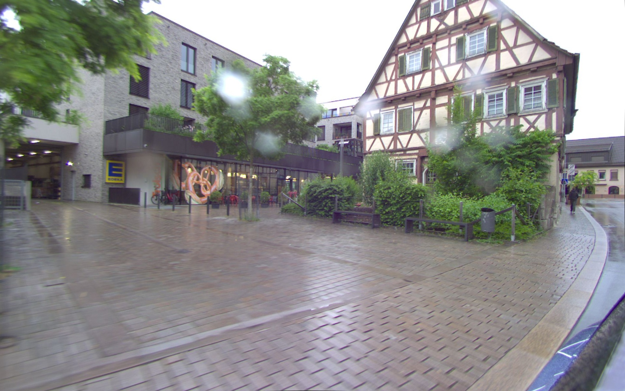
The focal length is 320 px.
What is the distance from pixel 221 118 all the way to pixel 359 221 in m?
6.92

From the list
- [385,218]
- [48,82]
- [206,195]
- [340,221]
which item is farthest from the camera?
[206,195]

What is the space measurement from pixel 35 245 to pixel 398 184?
1086cm

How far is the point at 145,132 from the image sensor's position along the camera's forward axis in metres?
20.0

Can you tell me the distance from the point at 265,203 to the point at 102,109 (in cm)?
1327

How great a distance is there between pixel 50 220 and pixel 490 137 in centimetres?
1763

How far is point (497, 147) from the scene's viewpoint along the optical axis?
45.3 feet

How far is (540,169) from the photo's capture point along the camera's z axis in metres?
13.0

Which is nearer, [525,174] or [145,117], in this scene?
[525,174]

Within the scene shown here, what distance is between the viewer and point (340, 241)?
879 cm

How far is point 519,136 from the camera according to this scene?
1390 centimetres

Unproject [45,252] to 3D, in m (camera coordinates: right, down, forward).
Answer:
(-5.29, 1.18, 6.51)

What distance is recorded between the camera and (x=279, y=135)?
14.5 m

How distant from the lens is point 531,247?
9.21 meters

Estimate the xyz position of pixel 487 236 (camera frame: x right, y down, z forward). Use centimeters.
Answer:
(536, 129, 969)

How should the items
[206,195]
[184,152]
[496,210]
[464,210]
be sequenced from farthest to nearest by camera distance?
[206,195]
[184,152]
[464,210]
[496,210]

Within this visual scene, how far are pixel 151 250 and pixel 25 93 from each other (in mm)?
8279

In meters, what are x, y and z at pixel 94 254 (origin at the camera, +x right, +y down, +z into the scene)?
(-4.27, 1.20, 6.45)

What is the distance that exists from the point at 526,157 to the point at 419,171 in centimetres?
538

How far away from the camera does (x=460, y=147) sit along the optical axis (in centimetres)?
1337

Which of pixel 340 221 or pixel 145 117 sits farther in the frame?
pixel 145 117

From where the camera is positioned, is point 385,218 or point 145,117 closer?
point 385,218

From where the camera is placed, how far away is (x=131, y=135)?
2073cm
